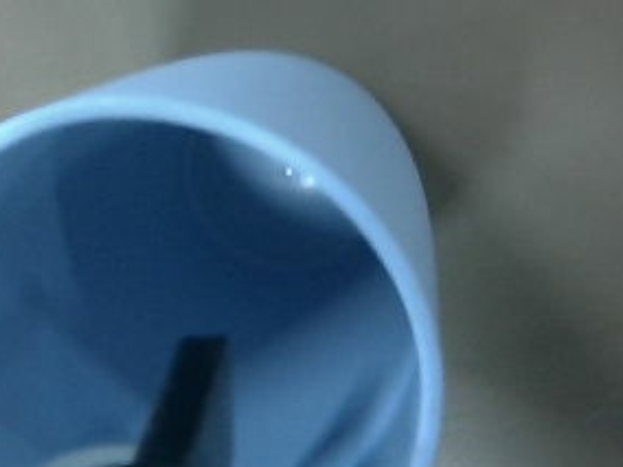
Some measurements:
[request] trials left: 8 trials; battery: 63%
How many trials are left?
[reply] 8 trials
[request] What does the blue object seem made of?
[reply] It seems to be made of smooth plastic.
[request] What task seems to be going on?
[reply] possibly handling a cup
[request] Depth of point (97, 224) from the viewer? Report lengths in cm. Use a full sentence.
[reply] The distance between the camera and point (97, 224) comes out to 20.3 centimeters.
[request] Can you tell how far the small pale blue cup at (156, 338) is from the camera? Report lengths in cm. Use a full sentence.
[reply] The small pale blue cup at (156, 338) lies at roughly 20.5 centimeters from the camera.
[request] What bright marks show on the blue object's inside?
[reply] two tiny white glints
